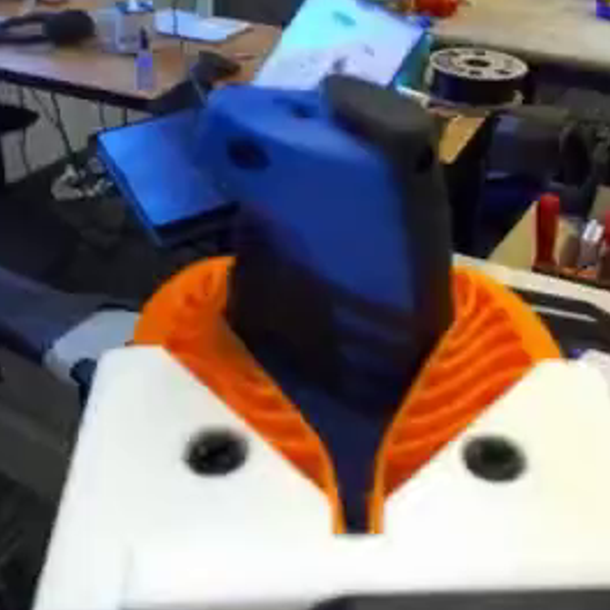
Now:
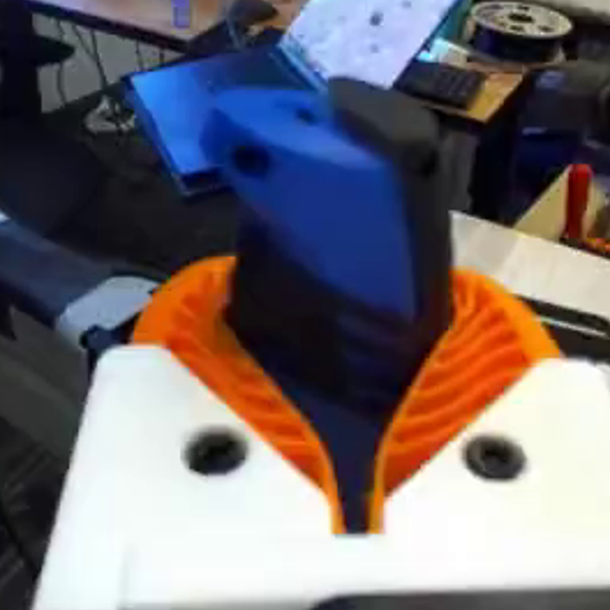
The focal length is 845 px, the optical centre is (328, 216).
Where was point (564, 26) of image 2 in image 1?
[520, 69]
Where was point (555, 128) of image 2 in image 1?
[517, 171]
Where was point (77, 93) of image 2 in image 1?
[41, 161]
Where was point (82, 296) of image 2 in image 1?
[69, 331]
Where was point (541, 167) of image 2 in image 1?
[507, 210]
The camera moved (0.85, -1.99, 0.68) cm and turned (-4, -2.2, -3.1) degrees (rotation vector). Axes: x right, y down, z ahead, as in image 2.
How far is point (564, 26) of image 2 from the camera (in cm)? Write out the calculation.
In image 1: (520, 69)
Lens distortion: small
Corrected for the turn = (520, 69) rotated by (4, 2.2, 3.1) degrees = (567, 17)
Parallax in y = 17 - 26 = -9 px, too small to triangulate
Depth by eye ≈ 171.2 cm
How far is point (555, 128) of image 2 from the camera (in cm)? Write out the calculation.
In image 1: (517, 171)
Lens distortion: small
Corrected for the turn = (517, 171) rotated by (4, 2.2, 3.1) degrees = (556, 122)
Parallax in y = 122 - 128 = -6 px, too small to triangulate
Depth by eye ≈ 292.8 cm
